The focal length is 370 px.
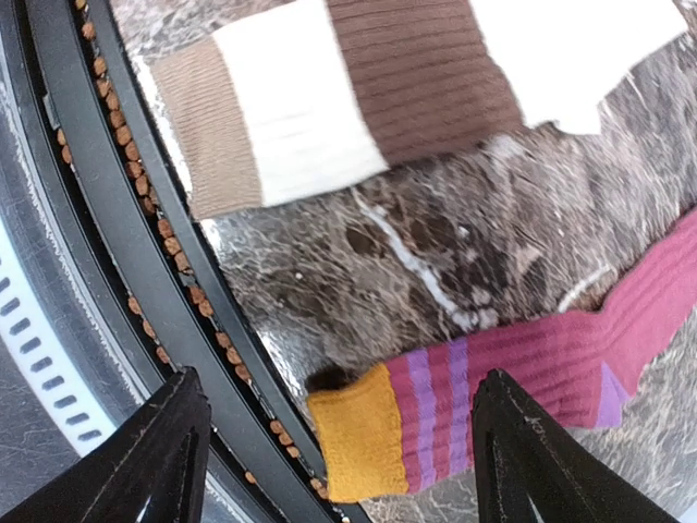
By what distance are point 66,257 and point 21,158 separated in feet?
0.17

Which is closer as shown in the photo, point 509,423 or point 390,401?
point 509,423

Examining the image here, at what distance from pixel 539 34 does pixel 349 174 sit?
115 mm

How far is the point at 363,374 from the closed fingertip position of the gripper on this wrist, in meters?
0.08

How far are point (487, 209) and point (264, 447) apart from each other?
0.15 metres

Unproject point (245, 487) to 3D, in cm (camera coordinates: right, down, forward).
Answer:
(-4.9, 11.9, 16.9)

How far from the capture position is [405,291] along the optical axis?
0.16 metres

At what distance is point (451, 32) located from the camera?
0.13 meters

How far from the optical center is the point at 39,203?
0.12 metres

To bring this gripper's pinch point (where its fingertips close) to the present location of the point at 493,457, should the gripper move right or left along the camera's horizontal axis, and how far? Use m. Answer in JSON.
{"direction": "right", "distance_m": 0.033}

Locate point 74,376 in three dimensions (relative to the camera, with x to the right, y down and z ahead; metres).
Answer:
(-0.125, 0.054, 0.141)

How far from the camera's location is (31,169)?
0.12 metres

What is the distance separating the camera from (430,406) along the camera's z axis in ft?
0.53

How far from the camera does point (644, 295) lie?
16.8 centimetres

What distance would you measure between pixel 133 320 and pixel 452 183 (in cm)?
15.0

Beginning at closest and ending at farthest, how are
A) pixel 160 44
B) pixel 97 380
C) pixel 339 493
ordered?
pixel 160 44, pixel 97 380, pixel 339 493

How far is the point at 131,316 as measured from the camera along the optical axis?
0.480 feet

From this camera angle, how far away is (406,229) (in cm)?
15.0

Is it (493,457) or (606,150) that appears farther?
(606,150)

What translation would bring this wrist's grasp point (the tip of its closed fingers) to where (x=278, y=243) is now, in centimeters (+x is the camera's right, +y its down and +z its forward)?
(-2.4, -3.7, 6.5)

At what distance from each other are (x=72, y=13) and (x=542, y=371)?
286mm

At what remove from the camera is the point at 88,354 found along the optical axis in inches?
5.51

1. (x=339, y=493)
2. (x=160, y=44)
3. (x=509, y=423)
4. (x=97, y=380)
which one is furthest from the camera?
(x=339, y=493)

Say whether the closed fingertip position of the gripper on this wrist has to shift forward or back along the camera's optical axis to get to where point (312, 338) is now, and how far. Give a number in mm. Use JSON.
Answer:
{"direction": "forward", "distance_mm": 74}

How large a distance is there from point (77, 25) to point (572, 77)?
22.9 cm

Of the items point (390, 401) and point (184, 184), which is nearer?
point (184, 184)

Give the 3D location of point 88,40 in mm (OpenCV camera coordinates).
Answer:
(-112, -99, 121)
